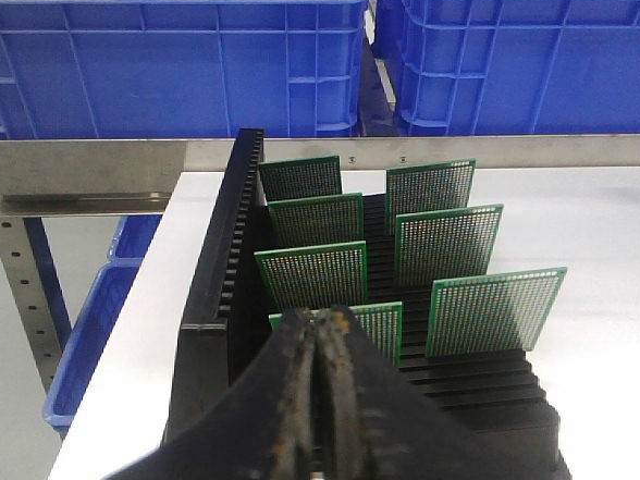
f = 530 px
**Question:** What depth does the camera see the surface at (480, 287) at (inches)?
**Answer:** 10.2in

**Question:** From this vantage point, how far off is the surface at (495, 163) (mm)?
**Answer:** 597mm

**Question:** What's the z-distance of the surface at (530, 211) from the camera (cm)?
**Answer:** 51.3cm

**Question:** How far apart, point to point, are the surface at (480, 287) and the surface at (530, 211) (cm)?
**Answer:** 28.7cm

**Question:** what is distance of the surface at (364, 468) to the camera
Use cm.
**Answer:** 7.0cm

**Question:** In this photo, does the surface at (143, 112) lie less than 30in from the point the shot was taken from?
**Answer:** yes

